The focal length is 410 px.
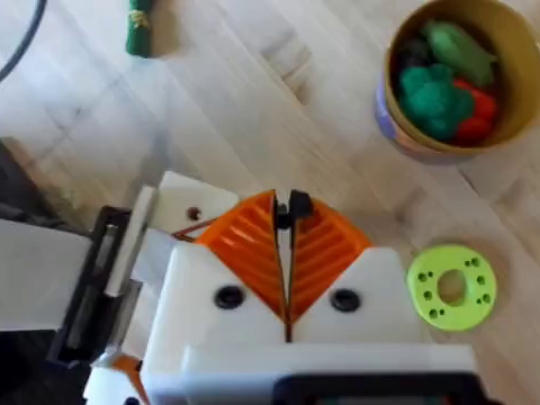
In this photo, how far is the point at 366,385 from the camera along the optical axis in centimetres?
10.1

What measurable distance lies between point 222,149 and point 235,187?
0.045m

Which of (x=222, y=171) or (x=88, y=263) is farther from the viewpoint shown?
(x=222, y=171)

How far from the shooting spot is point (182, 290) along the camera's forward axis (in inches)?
5.67

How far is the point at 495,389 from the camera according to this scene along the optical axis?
43.5 centimetres

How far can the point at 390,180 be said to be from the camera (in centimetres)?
44.4

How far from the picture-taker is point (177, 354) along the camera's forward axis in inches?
4.76

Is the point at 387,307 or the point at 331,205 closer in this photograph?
the point at 387,307

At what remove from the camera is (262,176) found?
1.470 ft

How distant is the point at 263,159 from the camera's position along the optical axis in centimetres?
44.9

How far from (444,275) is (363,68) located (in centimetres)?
24.1

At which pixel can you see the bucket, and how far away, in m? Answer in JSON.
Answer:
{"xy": [464, 72], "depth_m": 0.379}

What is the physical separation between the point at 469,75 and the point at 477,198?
135mm

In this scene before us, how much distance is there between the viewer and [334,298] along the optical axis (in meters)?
0.140

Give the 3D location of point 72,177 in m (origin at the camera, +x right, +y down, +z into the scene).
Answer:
(-0.217, -0.028, 0.457)

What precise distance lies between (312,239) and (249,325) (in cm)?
5.1

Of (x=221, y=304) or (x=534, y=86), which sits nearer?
(x=221, y=304)

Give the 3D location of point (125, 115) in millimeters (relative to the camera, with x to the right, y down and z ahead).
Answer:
(-159, -96, 457)
